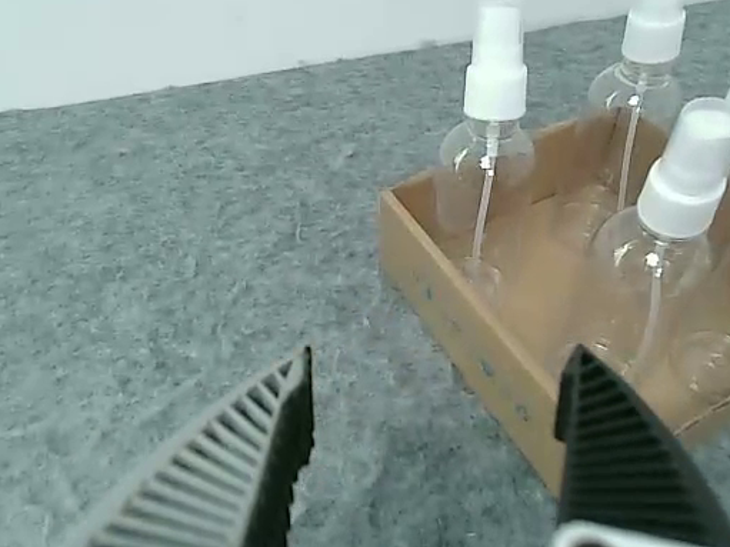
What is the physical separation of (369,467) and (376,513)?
0.051 feet

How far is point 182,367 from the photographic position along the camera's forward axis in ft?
0.864

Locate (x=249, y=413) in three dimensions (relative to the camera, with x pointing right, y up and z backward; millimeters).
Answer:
(-18, -22, -105)

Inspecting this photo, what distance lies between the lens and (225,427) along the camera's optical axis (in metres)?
0.101

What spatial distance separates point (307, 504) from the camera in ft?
0.740

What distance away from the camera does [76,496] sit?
23.1cm

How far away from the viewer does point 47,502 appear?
0.230m

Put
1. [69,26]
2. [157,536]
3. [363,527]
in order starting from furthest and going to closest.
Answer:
1. [69,26]
2. [363,527]
3. [157,536]

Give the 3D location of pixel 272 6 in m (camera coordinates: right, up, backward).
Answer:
(-0.062, 0.177, -0.428)

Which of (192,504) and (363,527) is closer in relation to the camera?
(192,504)

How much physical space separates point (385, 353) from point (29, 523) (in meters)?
0.138

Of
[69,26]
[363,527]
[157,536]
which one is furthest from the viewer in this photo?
[69,26]

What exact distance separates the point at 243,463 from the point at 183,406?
0.552 ft

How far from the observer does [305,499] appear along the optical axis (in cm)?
22.7

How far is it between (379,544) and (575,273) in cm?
14.9

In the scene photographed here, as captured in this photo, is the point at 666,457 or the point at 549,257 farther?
the point at 549,257

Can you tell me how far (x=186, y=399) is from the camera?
0.254 metres

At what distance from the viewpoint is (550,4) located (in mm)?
477

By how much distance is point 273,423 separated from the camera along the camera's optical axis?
0.102m

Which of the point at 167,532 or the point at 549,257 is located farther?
the point at 549,257

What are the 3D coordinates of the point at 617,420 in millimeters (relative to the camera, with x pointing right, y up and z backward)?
(40, -23, -104)

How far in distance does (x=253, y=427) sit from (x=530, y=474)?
0.162 m

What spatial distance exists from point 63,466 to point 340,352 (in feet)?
0.355
